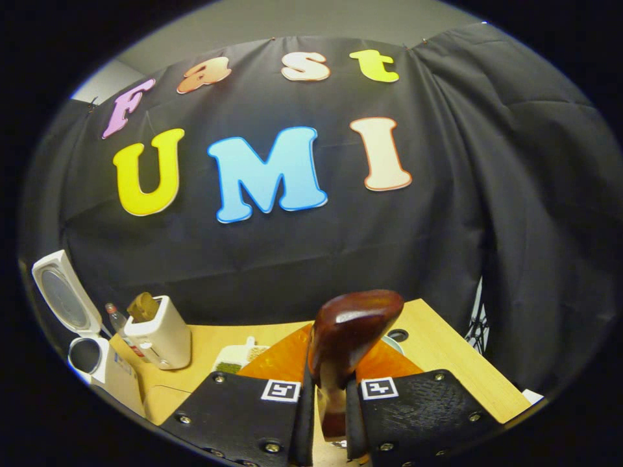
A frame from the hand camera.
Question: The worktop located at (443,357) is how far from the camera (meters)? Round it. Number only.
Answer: 0.31

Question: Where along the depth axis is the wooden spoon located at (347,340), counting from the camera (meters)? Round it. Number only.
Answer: 0.07

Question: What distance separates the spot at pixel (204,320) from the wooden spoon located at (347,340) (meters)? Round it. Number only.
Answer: 0.79

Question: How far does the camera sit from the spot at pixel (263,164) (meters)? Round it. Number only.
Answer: 0.61

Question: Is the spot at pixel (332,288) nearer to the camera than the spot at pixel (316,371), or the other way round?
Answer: spot at pixel (316,371)

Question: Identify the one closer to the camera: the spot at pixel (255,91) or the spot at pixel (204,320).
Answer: spot at pixel (255,91)

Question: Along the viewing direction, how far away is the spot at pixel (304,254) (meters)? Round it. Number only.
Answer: 0.65

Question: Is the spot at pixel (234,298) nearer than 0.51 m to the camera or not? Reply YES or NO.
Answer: NO

